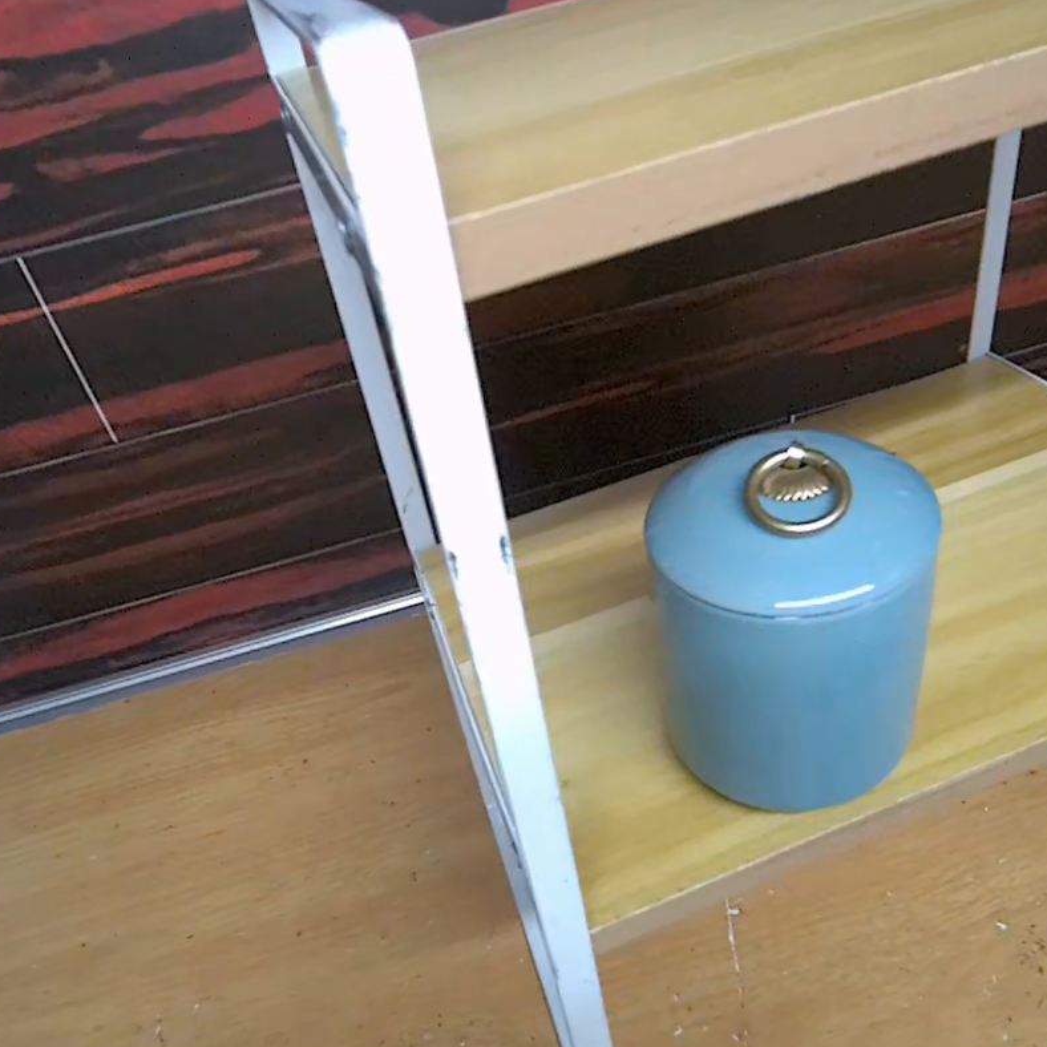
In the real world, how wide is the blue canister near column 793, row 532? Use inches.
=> About 2.5 inches.
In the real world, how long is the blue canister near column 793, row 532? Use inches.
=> About 3.8 inches.
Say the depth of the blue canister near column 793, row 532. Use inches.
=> About 8.2 inches.
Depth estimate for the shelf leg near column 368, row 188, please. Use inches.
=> About 4.8 inches.
